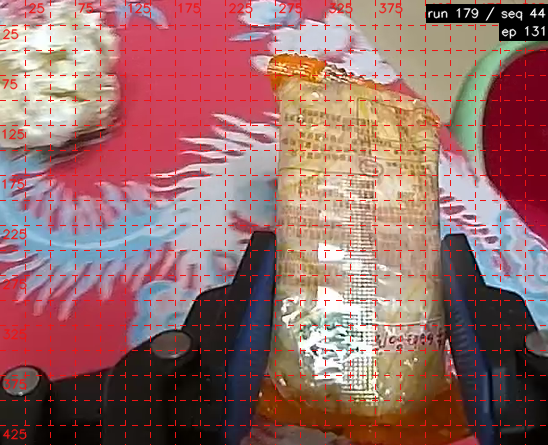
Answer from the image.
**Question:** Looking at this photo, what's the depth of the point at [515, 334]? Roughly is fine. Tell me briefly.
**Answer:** Close to 8 centimetres.

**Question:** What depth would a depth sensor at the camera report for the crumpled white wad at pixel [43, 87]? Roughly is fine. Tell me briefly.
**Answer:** Around 18 centimetres.

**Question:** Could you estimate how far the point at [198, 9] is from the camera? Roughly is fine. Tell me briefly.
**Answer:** 26 centimetres from the camera.

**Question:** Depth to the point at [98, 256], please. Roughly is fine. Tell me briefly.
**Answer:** It's 20 centimetres away.

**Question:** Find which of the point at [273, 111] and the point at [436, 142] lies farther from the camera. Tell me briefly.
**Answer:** It would be the point at [273, 111].

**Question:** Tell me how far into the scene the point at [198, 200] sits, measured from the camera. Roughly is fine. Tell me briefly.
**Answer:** About 21 centimetres.

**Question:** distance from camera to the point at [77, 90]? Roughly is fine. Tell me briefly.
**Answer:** Roughly 19 centimetres.

